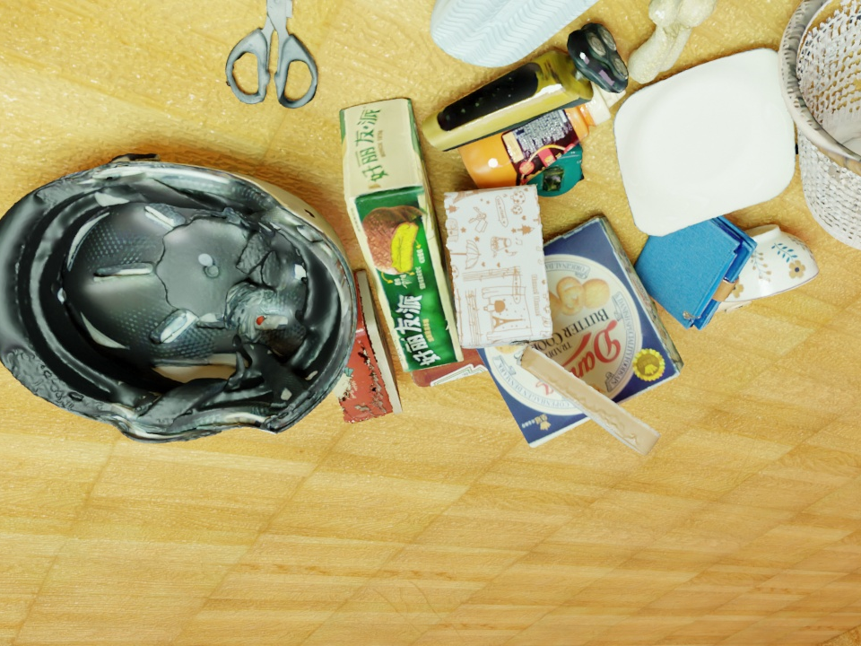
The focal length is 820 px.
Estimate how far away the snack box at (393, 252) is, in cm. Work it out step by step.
Endpoints: (369, 102), (426, 369)
Real span ≈ 24.5 cm
Apparent span = sqrt((426 - 369)^2 + (369 - 102)^2) = 273 px
Distance from the camera = focal length * real span / apparent span = 820 * 24.5 / 273 = 73.6 cm
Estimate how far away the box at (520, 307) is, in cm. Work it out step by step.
Endpoints: (502, 187), (640, 454)
Real span ≈ 26.7 cm
Apparent span = sqrt((640 - 502)^2 + (454 - 187)^2) = 301 px
Distance from the camera = focal length * real span / apparent span = 820 * 26.7 / 301 = 72.7 cm
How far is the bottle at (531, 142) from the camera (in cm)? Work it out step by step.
Endpoints: (466, 168), (623, 94)
Real span ≈ 14.8 cm
Apparent span = sqrt((623 - 466)^2 + (168 - 94)^2) = 174 px
Distance from the camera = focal length * real span / apparent span = 820 * 14.8 / 174 = 69.7 cm
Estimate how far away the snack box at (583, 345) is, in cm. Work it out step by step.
Endpoints: (544, 247), (653, 445)
Real span ≈ 23.4 cm
Apparent span = sqrt((653 - 544)^2 + (445 - 247)^2) = 226 px
Distance from the camera = focal length * real span / apparent span = 820 * 23.4 / 226 = 84.9 cm
